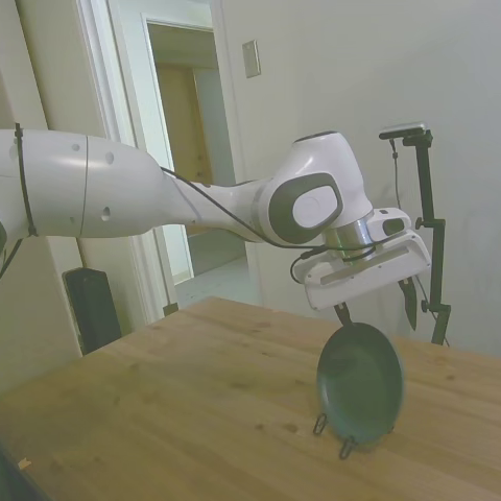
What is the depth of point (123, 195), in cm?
41.6
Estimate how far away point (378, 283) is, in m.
0.631
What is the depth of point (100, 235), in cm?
43.7
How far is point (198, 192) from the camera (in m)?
0.577
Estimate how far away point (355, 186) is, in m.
0.567
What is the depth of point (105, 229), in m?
0.427
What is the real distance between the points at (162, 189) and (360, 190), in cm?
27.4
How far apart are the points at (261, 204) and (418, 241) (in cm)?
24.5
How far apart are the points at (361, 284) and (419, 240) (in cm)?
10.7
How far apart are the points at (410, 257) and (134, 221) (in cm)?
40.3
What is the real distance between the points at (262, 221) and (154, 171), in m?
0.153
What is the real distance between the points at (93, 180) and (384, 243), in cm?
40.0
